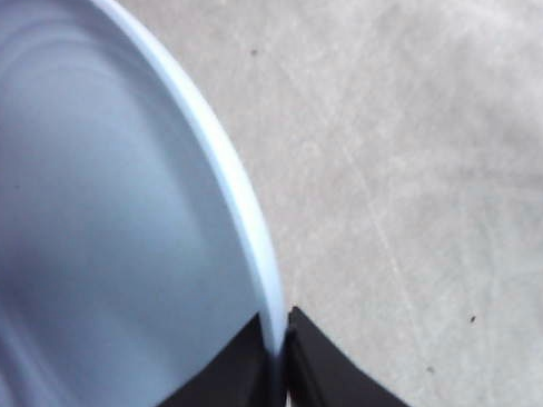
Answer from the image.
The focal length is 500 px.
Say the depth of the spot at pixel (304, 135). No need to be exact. 0.37 metres
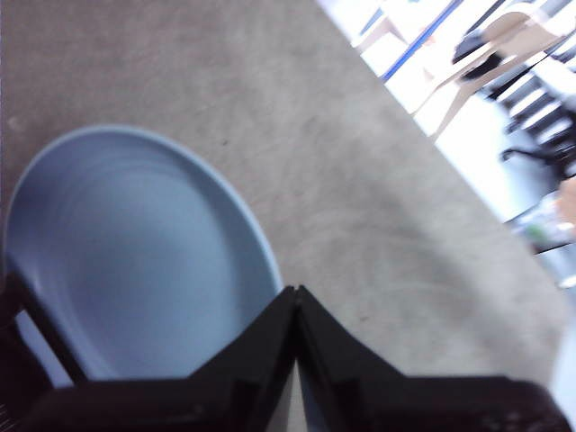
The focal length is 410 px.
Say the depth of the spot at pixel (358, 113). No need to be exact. 0.63 metres
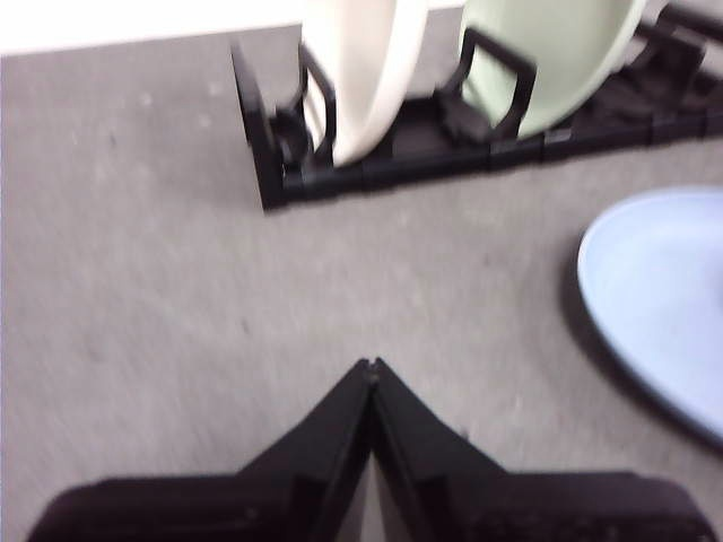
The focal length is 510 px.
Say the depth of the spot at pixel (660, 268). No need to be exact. 0.29 metres
